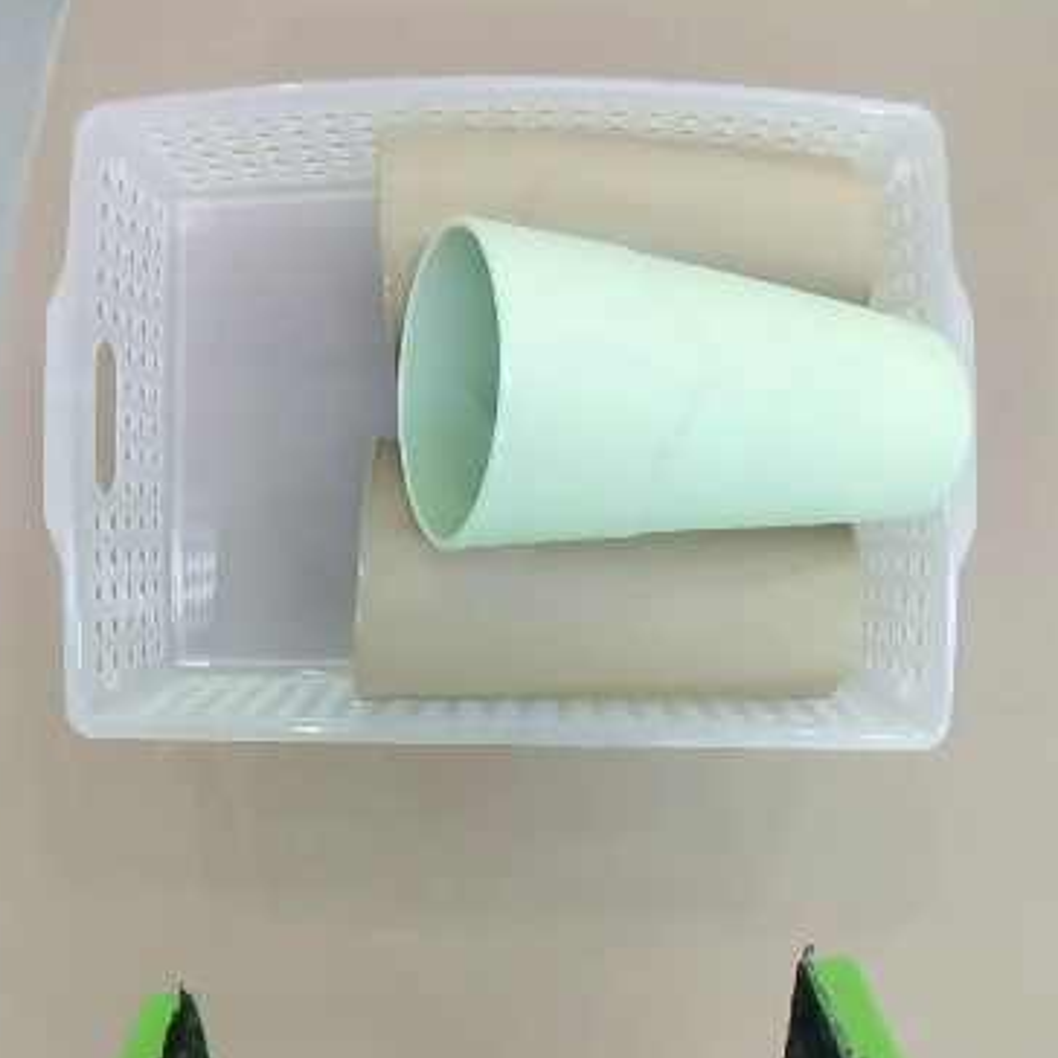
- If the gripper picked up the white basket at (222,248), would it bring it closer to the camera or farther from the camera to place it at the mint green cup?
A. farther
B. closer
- B. closer
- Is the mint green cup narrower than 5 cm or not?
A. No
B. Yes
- A. No
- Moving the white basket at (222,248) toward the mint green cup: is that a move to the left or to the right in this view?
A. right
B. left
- A. right
